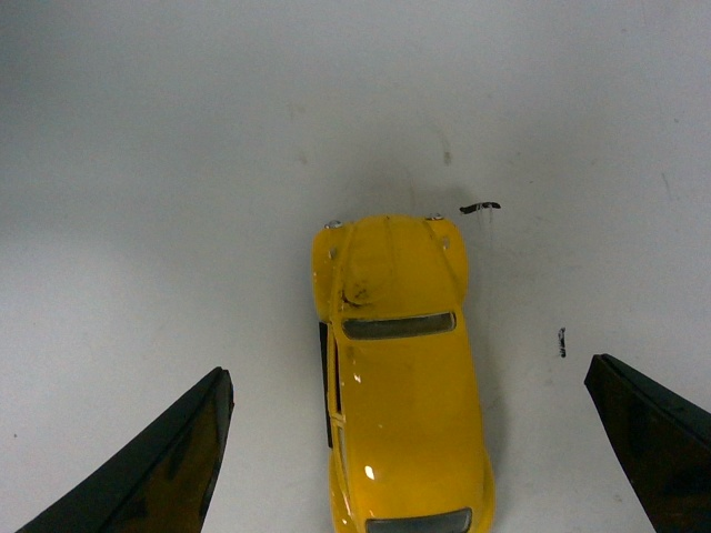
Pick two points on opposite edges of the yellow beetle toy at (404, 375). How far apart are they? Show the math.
Physical size ~ 4.0 cm
Opposite edges: (324, 382), (474, 370)
Apparent size = sqrt((474 - 324)**2 + (382 - 370)**2) = 150 px
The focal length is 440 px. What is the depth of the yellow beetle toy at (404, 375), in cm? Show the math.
Distance = focal length * physical size / apparent size = 440 * 4.0 / 150 = 11.7 cm
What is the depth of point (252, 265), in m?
0.144
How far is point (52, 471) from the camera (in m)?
0.130
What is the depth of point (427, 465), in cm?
10.5
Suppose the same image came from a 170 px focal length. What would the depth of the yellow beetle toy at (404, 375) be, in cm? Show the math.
Distance = focal length * physical size / apparent size = 170 * 4.0 / 150 = 4.5 cm
